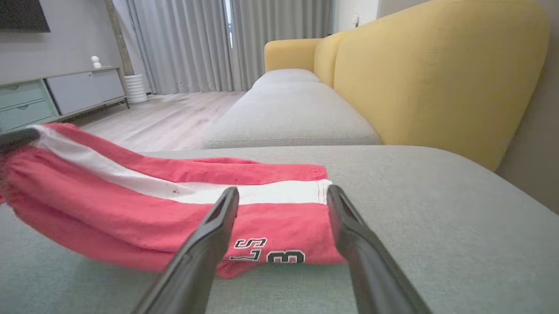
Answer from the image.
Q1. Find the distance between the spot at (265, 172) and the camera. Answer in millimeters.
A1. ~271 mm

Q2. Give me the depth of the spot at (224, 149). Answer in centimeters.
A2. ~47.6 cm

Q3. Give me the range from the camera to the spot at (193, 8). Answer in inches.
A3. ~130.2 in

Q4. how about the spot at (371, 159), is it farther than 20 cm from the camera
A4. yes

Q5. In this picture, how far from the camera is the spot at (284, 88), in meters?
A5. ~1.243 m

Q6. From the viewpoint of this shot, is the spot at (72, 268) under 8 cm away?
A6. no

